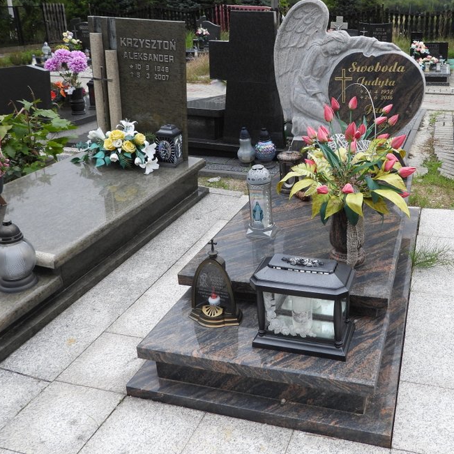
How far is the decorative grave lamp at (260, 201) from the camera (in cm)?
239.5
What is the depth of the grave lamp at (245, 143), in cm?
403.2
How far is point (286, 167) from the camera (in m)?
2.896
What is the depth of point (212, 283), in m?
1.857
